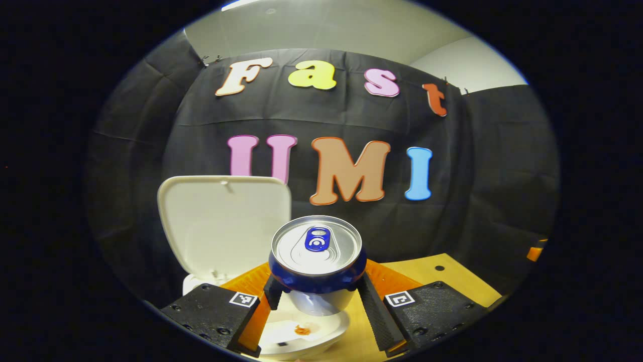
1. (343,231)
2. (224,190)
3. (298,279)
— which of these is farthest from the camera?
(224,190)

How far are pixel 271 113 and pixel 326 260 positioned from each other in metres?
0.66

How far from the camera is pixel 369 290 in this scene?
7.4 cm

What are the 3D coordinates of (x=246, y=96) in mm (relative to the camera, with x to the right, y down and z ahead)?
(-340, -447, 566)

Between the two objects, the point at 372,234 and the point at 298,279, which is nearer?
the point at 298,279

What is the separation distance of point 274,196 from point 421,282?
672mm

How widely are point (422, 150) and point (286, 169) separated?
0.62m

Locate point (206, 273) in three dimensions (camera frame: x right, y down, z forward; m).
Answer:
(-0.179, 0.160, 0.159)

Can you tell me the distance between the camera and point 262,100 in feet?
1.88

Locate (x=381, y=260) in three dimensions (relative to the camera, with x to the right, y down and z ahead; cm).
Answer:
(30.8, 45.5, 68.9)

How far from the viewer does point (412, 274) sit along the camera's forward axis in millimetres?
493

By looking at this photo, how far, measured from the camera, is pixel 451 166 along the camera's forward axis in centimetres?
63.0

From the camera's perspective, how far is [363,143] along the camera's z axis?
610mm

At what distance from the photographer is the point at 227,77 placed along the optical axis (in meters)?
0.55

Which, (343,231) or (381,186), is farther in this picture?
(381,186)

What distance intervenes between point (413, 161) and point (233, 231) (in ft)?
2.35

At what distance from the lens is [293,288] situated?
80 millimetres

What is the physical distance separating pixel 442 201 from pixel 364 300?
2.731 ft

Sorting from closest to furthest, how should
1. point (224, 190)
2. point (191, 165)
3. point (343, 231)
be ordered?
point (343, 231), point (224, 190), point (191, 165)

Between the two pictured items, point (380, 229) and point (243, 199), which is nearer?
point (243, 199)

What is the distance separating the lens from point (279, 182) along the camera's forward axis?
0.662 ft

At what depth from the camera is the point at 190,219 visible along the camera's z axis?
14.6 cm

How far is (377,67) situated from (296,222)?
943 millimetres
